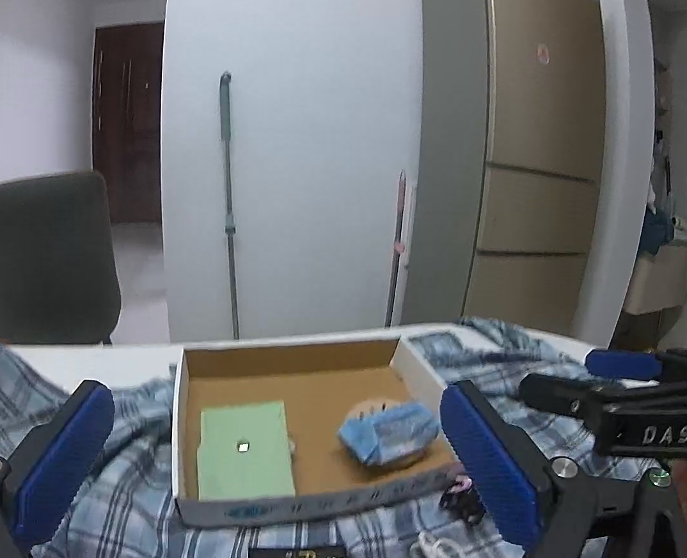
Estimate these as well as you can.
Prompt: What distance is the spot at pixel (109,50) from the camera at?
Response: 117.0 in.

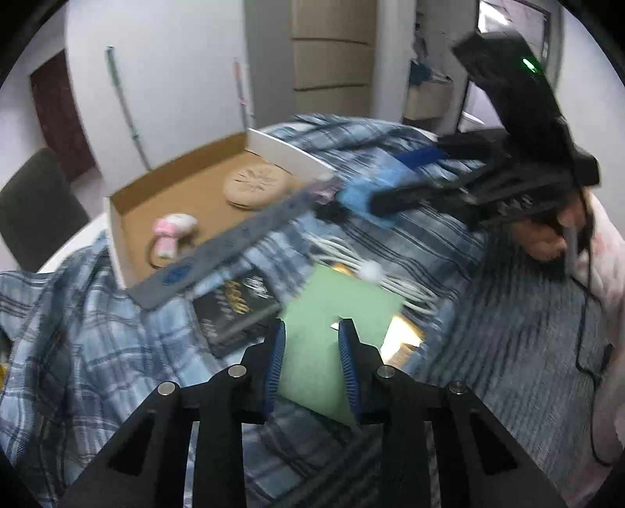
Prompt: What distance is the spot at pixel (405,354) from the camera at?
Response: 5.7 in.

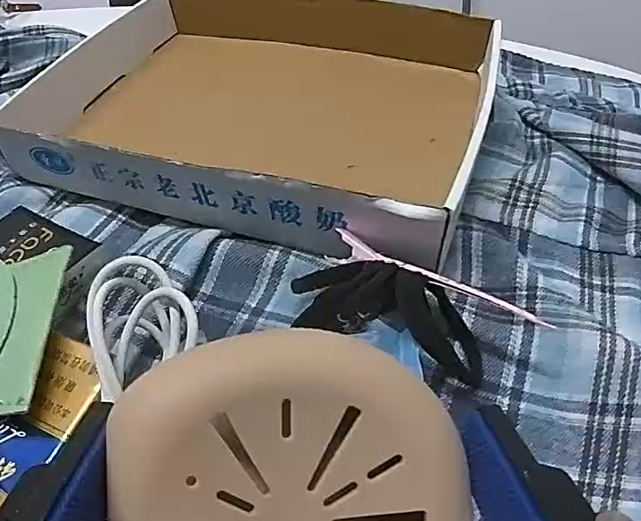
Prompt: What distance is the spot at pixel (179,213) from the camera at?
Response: 9.5 in.

